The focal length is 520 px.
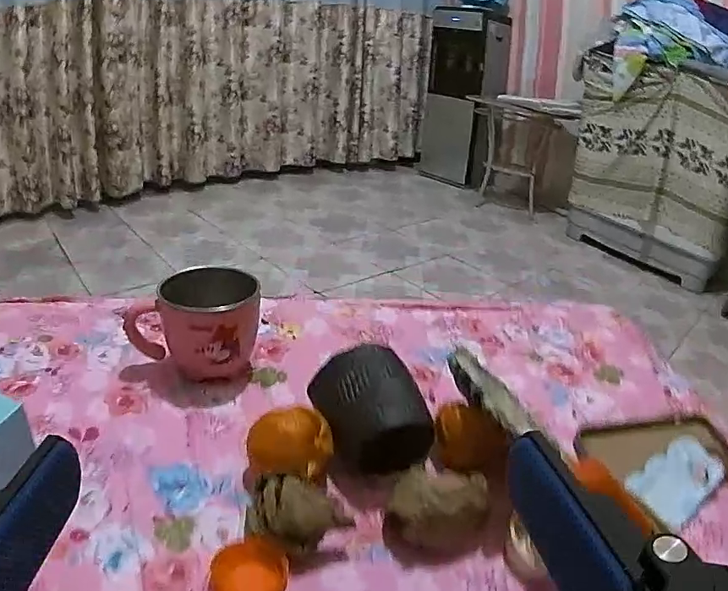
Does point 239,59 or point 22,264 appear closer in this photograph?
point 22,264

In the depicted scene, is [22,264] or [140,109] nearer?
[22,264]

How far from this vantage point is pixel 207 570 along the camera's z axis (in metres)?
0.24

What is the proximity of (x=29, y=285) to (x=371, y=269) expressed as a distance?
1133mm

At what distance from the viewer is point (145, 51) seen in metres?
1.98

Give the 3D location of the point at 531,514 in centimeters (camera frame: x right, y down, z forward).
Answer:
(3.6, 4.5, 9.8)

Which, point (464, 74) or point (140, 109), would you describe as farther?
point (464, 74)

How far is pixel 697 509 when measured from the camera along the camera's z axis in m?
0.29

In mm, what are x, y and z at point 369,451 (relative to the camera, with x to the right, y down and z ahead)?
(4, 90, 295)

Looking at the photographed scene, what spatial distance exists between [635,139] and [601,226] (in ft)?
1.38

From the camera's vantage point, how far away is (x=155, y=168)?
224.6cm

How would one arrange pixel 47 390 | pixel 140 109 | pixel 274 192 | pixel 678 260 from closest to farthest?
pixel 47 390, pixel 678 260, pixel 140 109, pixel 274 192

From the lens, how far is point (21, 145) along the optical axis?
5.730 ft

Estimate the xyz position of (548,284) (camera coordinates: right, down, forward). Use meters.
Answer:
(0.657, -0.038, 1.780)

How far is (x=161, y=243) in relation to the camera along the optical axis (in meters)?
1.79

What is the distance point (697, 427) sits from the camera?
37.5cm

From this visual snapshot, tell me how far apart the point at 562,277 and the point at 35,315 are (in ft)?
5.83

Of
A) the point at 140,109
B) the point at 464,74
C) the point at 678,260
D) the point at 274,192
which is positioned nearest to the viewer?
the point at 678,260

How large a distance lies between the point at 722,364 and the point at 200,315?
1.66 m

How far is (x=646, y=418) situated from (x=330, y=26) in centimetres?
260.6

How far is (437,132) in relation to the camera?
2897 mm

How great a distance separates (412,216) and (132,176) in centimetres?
126.5

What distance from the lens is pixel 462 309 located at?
523 mm
